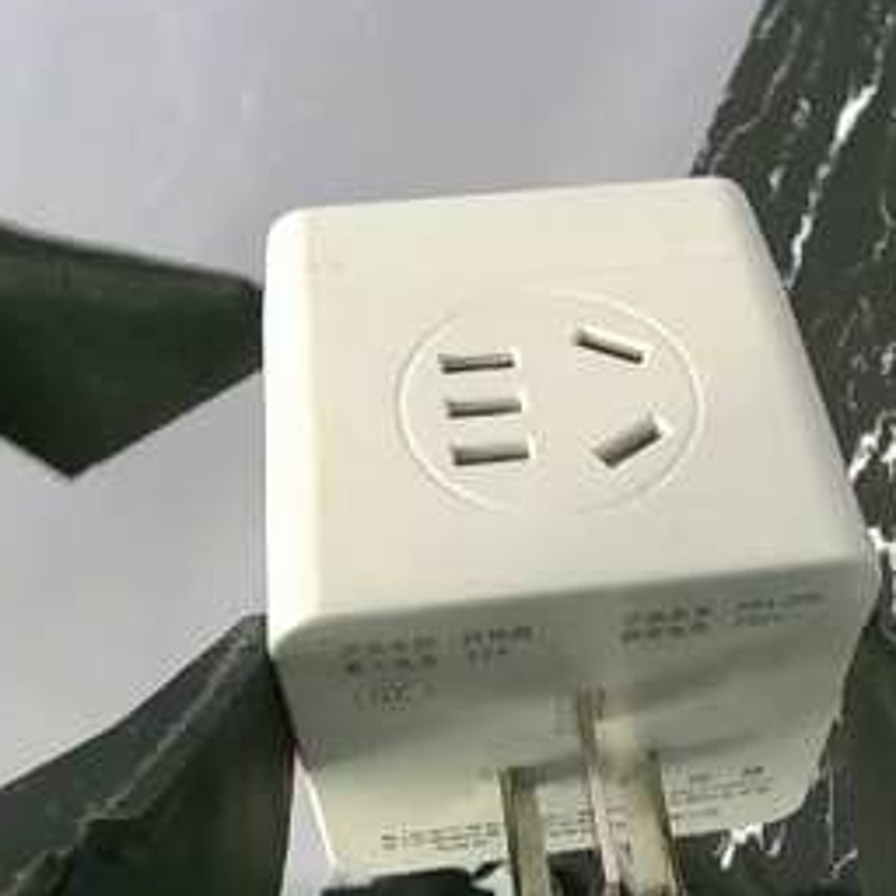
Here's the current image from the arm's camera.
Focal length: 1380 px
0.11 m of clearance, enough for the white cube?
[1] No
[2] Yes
2

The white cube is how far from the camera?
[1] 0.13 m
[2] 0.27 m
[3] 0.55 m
1

